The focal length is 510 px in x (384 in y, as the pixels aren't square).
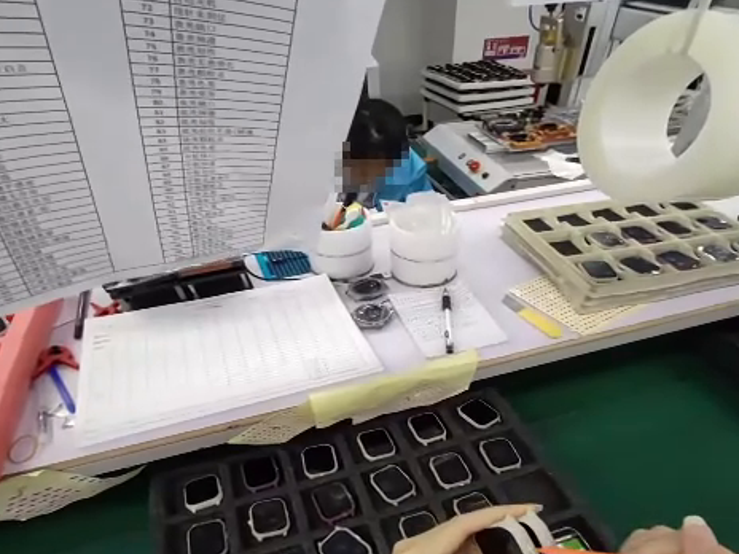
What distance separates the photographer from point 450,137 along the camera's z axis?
141.1 cm

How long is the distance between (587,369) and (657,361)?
0.12 m

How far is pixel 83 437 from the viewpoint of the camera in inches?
18.88

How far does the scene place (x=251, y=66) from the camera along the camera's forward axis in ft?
0.76

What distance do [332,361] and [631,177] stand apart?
37.1 cm

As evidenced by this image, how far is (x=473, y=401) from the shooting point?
0.64 metres

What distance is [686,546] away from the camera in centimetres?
22.0

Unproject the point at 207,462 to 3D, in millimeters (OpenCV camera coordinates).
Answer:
(-190, 294, 593)

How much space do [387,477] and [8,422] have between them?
38.7 cm

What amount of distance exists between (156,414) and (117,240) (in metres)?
0.31

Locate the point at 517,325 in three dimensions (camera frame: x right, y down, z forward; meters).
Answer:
(0.174, 0.076, 0.581)

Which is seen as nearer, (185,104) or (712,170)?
(185,104)

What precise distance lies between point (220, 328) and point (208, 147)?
15.41 inches

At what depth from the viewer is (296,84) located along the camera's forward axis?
0.24 meters

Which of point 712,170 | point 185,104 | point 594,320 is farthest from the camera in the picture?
point 594,320

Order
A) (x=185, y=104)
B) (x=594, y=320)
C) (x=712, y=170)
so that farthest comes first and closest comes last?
(x=594, y=320) → (x=712, y=170) → (x=185, y=104)

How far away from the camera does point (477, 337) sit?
1.848ft

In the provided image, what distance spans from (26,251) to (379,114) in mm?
930

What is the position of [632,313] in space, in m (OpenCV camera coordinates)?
(0.322, 0.060, 0.600)

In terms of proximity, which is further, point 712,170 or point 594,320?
point 594,320

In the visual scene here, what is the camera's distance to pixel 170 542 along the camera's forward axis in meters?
0.51

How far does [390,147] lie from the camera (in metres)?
1.08
